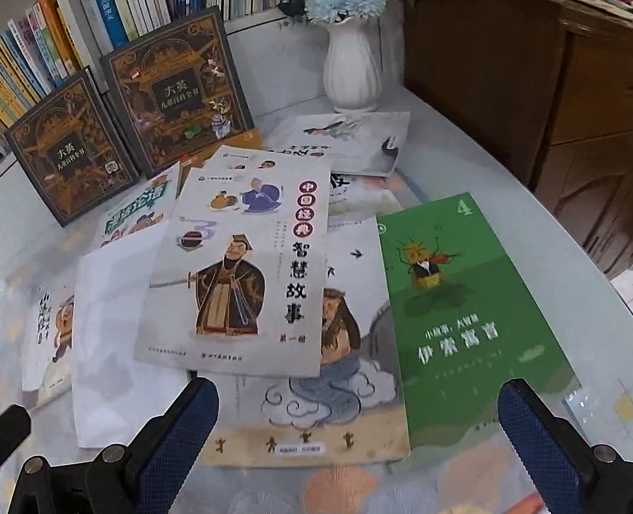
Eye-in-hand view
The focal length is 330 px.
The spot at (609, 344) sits 20.7 cm from the camera.
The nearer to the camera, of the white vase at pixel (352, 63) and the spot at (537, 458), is the spot at (537, 458).
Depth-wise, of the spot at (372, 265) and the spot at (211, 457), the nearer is the spot at (211, 457).
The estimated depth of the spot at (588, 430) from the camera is 16.6 cm.
